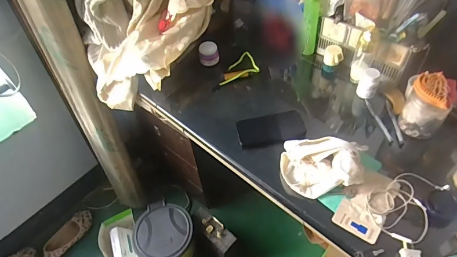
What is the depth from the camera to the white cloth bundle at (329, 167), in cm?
68.1
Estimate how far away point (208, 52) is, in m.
0.924
